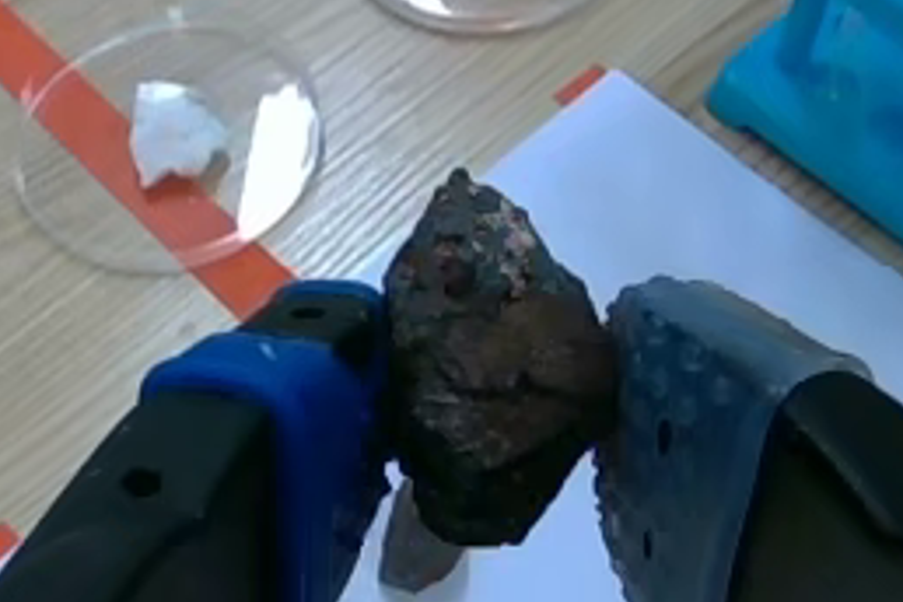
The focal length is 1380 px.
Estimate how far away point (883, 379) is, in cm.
35.2
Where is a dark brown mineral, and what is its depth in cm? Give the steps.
Position in the image: (491, 400)
Endpoints: (395, 361), (615, 355)
Apparent size = √((615 - 395)² + (361 - 355)²) = 220 px
Physical size ≈ 2.3 cm
Depth = focal length × physical size / apparent size = 1380 × 2.3 / 220 = 14.4 cm
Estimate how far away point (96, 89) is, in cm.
41.4
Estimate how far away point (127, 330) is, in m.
0.372
